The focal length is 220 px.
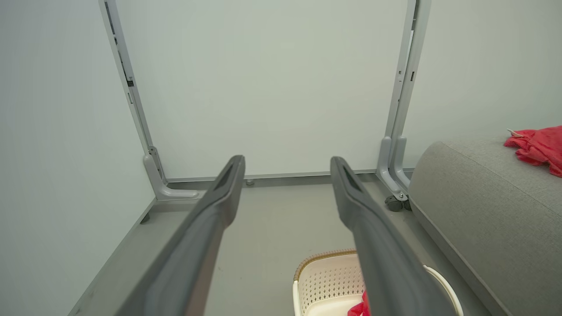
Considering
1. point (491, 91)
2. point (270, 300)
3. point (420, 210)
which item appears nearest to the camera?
point (270, 300)

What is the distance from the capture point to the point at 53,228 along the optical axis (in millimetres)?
420

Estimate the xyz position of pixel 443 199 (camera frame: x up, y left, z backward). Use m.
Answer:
(-0.130, -0.444, -0.573)

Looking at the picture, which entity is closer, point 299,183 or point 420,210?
point 420,210

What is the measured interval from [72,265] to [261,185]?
67.1cm

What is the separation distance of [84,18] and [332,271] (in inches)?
33.95

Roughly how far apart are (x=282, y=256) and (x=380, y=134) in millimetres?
613

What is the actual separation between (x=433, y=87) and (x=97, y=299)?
4.268 feet

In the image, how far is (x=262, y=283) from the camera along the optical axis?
0.594m

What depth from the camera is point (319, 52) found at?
2.454 feet

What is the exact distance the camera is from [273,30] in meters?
0.710

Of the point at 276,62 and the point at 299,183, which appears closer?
the point at 276,62

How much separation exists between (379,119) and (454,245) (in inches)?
19.73

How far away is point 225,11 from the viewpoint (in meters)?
0.676

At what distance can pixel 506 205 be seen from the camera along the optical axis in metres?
0.416

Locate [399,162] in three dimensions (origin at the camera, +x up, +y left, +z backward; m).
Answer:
(-0.048, -0.519, -0.932)

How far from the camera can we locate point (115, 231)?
1.951 ft

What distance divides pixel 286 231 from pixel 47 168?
25.59 inches

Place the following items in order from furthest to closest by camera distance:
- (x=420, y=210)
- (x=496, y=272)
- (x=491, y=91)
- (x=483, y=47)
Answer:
(x=491, y=91), (x=483, y=47), (x=420, y=210), (x=496, y=272)

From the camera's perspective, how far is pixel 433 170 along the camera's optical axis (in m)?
0.620

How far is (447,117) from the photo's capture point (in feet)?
2.876

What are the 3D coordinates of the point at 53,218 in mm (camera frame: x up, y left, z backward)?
(-139, 473, -421)

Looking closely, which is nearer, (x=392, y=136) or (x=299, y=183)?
(x=392, y=136)
